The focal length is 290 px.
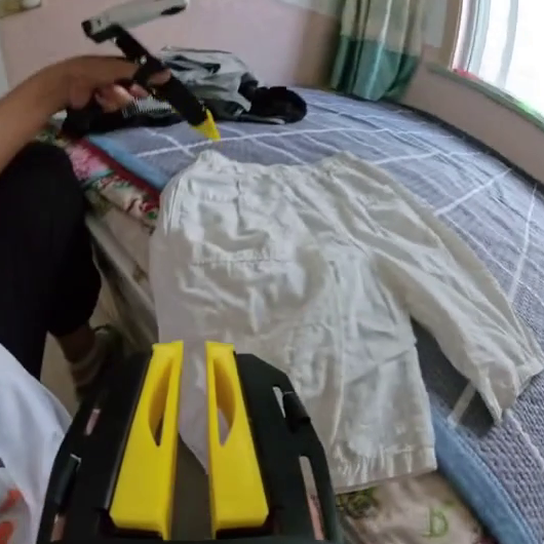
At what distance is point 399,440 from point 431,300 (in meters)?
0.14

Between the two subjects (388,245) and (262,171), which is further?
(262,171)

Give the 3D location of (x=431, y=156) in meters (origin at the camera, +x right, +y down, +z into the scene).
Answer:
(0.509, -0.382, 0.846)

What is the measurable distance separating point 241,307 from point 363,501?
0.18 meters

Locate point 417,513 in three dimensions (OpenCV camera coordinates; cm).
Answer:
(12.5, 16.7, 15.6)

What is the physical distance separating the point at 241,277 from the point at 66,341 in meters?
0.44

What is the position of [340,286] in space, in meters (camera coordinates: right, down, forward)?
(0.062, 0.012, 0.264)

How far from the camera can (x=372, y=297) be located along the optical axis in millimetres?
269

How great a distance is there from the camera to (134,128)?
550mm

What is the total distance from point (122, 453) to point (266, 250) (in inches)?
9.49

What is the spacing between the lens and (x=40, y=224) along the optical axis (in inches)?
11.41

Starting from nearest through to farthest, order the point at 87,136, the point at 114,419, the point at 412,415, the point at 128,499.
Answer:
the point at 128,499, the point at 114,419, the point at 412,415, the point at 87,136

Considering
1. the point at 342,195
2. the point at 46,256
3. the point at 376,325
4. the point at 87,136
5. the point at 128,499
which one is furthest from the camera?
the point at 87,136

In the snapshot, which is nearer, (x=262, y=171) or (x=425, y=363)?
(x=425, y=363)

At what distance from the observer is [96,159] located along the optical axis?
1.429ft

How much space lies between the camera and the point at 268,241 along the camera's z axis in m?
0.30

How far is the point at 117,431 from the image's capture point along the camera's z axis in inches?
2.41

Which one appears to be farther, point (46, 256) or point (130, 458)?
point (46, 256)

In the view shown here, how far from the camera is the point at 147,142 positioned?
0.49 m

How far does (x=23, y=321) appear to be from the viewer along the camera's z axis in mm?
253

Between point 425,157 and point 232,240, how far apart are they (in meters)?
0.79

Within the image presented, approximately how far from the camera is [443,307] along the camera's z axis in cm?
25.6

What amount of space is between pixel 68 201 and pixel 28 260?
4.25 inches
